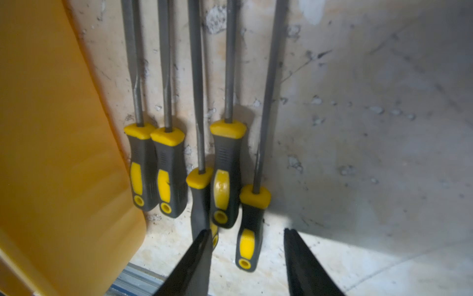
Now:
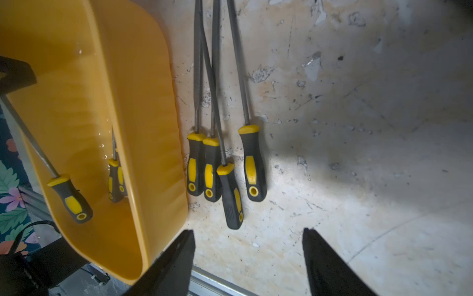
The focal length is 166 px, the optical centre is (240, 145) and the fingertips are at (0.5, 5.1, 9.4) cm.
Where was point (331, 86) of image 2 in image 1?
[349, 33]
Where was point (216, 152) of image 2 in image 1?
[174, 155]
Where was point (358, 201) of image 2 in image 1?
[376, 218]
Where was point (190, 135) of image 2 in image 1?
[128, 128]
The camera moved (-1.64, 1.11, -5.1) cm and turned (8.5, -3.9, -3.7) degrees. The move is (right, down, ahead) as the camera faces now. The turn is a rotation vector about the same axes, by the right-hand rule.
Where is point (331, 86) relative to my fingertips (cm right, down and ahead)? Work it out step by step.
Same point in image 1: (349, 33)
Lens distortion: small
Corrected for the turn = (349, 33) rotated by (-8.5, 3.9, 3.7) degrees = (362, 69)
Shift in x = 362 - 331 = 31 px
Pixels from centre = 362 - 240 = 122 px
Depth = (focal length * move right - pixels from centre * move ahead) / shift = (166 * (-1.64) - 122 * (-5.1)) / 31 = (-272.24 - (-622.2)) / 31 = 349.96 / 31 = 11.3 cm
Right of the camera ~ 6.2 cm
Down from the camera ~ -3.7 cm
Offset = (right, down, depth) - fingertips = (6.2, -3.7, 11.3) - (0.5, 5.1, 9.4) = (5.7, -8.8, 1.9) cm
Between the fingers? no
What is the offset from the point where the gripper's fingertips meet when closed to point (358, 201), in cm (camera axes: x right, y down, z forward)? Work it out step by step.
Same point in image 1: (376, 218)
Lens distortion: small
Corrected for the turn = (376, 218) rotated by (-8.5, 3.9, 3.7) degrees = (403, 267)
Shift in y = 267 - 201 = 66 px
Pixels from centre = 267 - 145 = 122 px
Depth = (focal length * move down - pixels from centre * move ahead) / shift = (166 * 1.11 - 122 * (-5.1)) / 66 = (184.26 - (-622.2)) / 66 = 806.46 / 66 = 12.2 cm
Right of the camera ~ 8.6 cm
Down from the camera ~ 3.8 cm
Offset = (right, down, depth) - fingertips = (8.6, 3.8, 12.2) - (0.5, 5.1, 9.4) = (8.1, -1.3, 2.8) cm
Between the fingers? no
